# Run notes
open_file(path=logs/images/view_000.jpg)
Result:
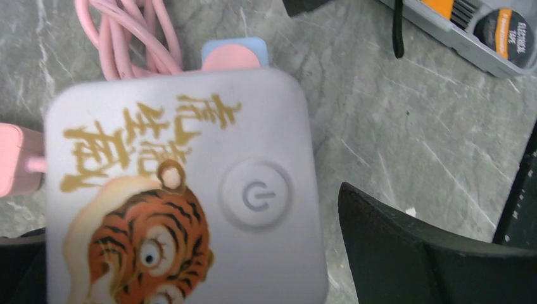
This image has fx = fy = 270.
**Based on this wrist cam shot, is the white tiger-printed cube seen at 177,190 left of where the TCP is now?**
Yes.

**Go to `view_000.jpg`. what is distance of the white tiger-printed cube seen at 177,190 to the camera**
Its depth is about 5 cm.

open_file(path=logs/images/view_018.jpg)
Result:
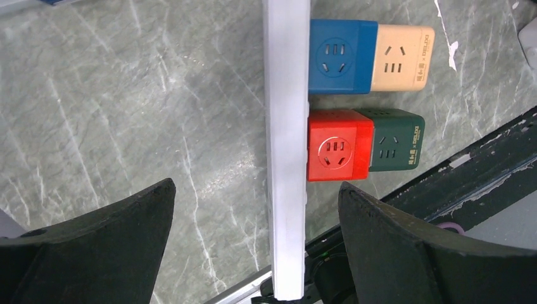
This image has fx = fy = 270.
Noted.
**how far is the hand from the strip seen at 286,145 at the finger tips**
Roughly 8 cm.

